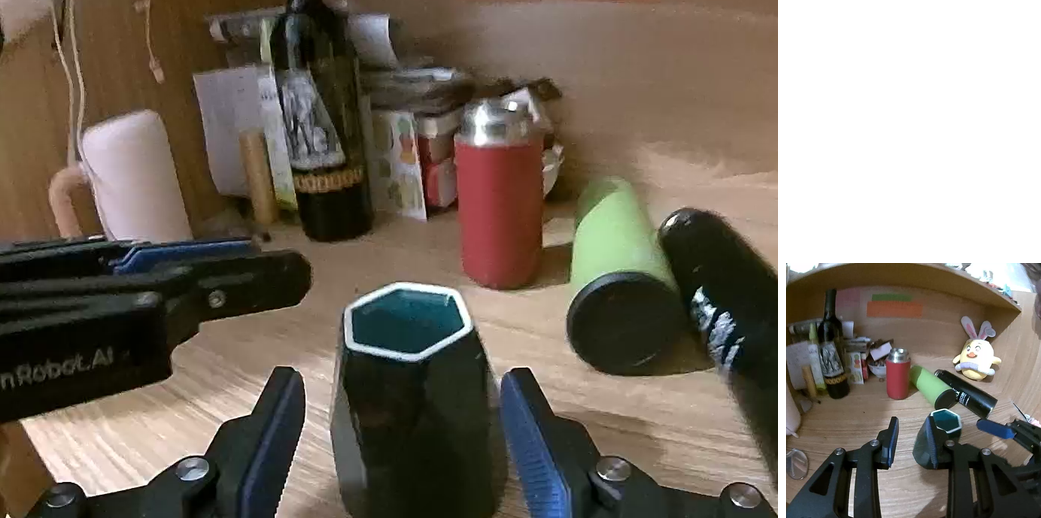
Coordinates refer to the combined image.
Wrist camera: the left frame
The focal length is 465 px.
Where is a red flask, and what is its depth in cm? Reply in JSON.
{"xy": [499, 210], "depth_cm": 30.4}
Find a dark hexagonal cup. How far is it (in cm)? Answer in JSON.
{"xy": [416, 428], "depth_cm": 14.1}
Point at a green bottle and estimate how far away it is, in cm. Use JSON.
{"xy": [619, 278], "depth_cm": 21.3}
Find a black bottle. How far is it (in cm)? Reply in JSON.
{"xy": [762, 346], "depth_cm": 16.4}
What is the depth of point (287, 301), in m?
0.15
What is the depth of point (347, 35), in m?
0.37
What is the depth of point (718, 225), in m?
0.25
